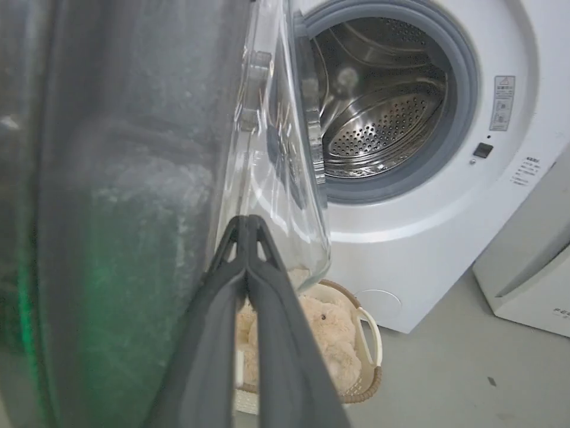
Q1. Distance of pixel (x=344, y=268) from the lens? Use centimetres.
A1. 64.6 cm

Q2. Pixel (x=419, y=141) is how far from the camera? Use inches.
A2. 20.3 in

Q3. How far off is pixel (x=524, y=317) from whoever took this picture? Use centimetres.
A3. 87.5 cm

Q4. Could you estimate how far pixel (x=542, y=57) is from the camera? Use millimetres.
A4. 395 mm

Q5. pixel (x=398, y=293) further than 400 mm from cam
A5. yes

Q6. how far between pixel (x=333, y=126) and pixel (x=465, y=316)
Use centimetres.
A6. 71.0 cm

